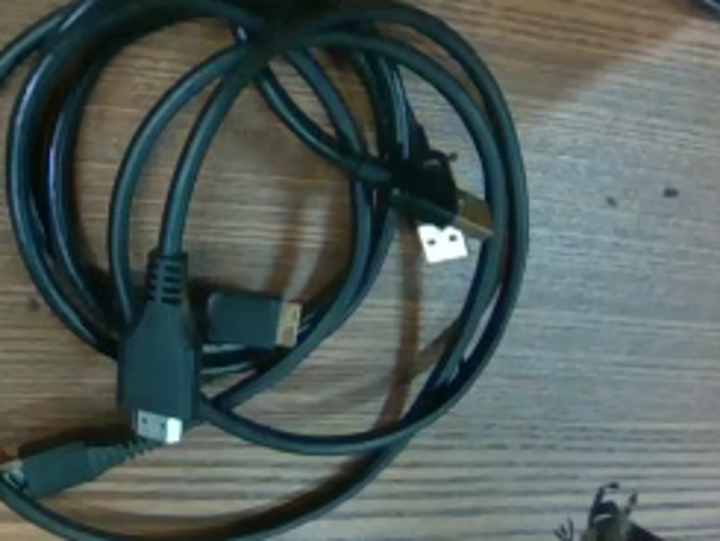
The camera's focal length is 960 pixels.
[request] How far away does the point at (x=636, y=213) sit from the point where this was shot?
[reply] 0.33 m
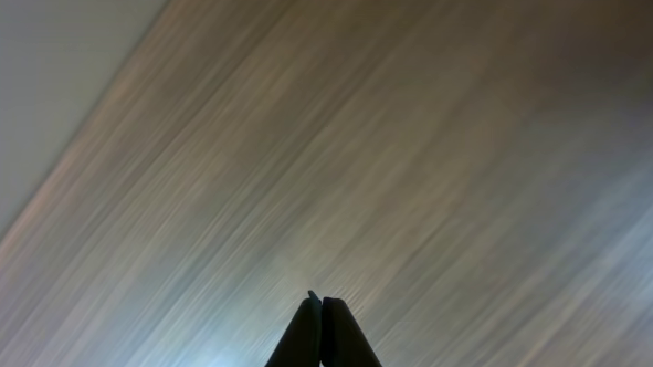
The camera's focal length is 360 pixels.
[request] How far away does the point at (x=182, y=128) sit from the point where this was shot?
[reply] 0.39 m
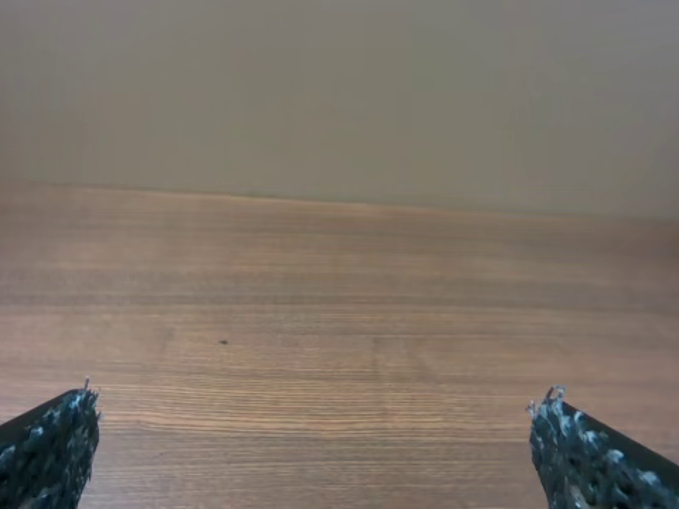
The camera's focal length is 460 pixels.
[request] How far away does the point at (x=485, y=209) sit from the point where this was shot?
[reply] 0.66 m
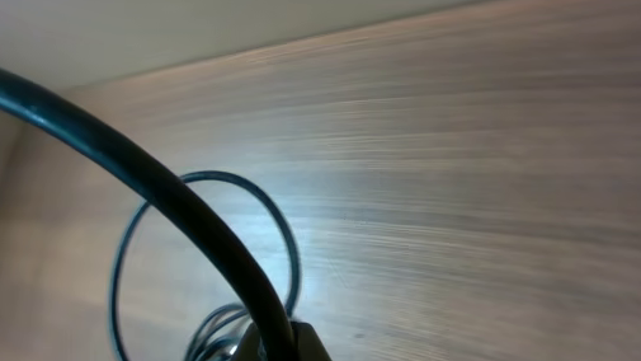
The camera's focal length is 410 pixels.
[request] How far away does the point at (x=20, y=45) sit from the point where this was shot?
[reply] 0.66 m
